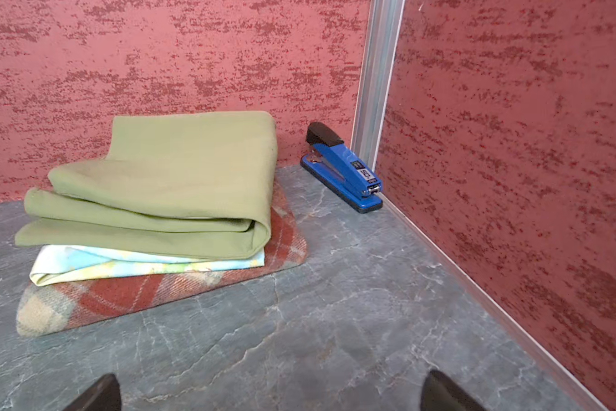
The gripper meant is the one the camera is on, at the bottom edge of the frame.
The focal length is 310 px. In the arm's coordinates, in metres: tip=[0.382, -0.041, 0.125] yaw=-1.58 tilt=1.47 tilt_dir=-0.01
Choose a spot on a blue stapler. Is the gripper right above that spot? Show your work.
Blue stapler: pixel (346, 170)
Where the gripper would land: below the image
Error right in the image ≈ 0.102 m
Error up in the image ≈ 0.303 m
Image right, in the arm's axes = (cos(yaw), sin(yaw)) = (cos(-1.58), sin(-1.58)) = (-0.009, -1.000)
Image up, in the arm's axes = (-sin(yaw), cos(yaw)) = (1.000, -0.009)
Move = error right · image right + error up · image up = 0.102 · (-0.009, -1.000) + 0.303 · (1.000, -0.009) = (0.302, -0.105) m
Target = tip + move = (0.382, -0.041) + (0.302, -0.105) = (0.684, -0.146) m
Length of the move = √(0.302² + (-0.105)²) = 0.320 m
Lined up (within 0.02 m)? 0.320 ≥ 0.02, so no
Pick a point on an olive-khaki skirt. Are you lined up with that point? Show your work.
Olive-khaki skirt: pixel (175, 186)
Where the gripper would land: below the image
Error right in the image ≈ -0.072 m
Error up in the image ≈ 0.172 m
Image right, in the arm's axes = (cos(yaw), sin(yaw)) = (cos(-1.58), sin(-1.58)) = (-0.009, -1.000)
Image up, in the arm's axes = (-sin(yaw), cos(yaw)) = (1.000, -0.009)
Move = error right · image right + error up · image up = -0.072 · (-0.009, -1.000) + 0.172 · (1.000, -0.009) = (0.173, 0.070) m
Target = tip + move = (0.382, -0.041) + (0.173, 0.070) = (0.555, 0.029) m
Length of the move = √(0.173² + 0.070²) = 0.187 m
Lined up (within 0.02 m)? 0.187 ≥ 0.02, so no
